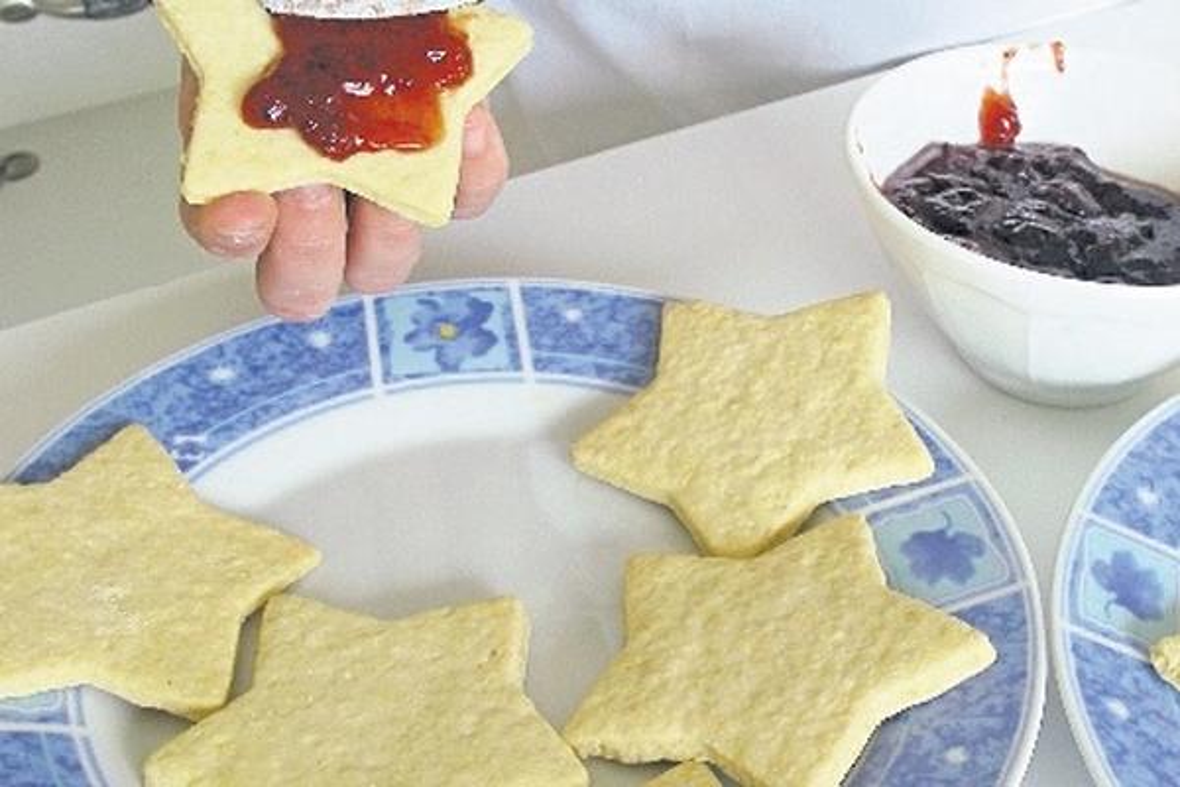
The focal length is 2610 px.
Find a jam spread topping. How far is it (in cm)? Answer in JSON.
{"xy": [360, 81], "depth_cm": 64.7}
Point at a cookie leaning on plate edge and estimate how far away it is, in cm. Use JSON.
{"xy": [762, 420], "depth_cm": 67.4}
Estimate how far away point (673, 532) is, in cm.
66.8
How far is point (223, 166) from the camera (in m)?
0.639
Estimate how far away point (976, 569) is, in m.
0.637
